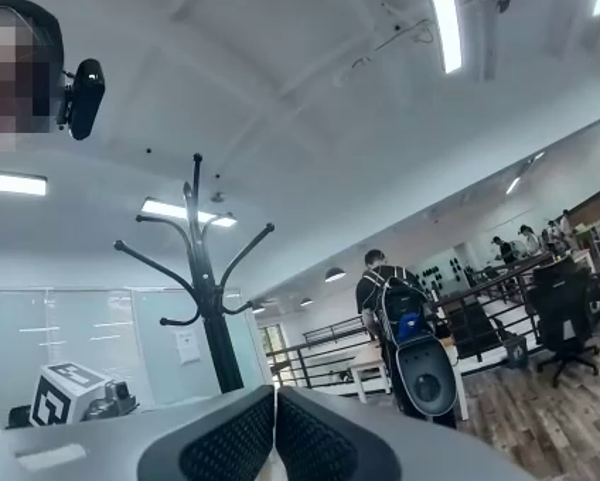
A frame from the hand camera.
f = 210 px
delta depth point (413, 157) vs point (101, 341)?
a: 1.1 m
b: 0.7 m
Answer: a: 1.1 m
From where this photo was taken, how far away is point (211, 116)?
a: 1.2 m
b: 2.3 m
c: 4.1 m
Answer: b: 2.3 m
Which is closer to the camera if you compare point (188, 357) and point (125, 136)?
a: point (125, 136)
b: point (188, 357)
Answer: a: point (125, 136)
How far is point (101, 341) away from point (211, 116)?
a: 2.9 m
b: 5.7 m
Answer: a: 2.9 m
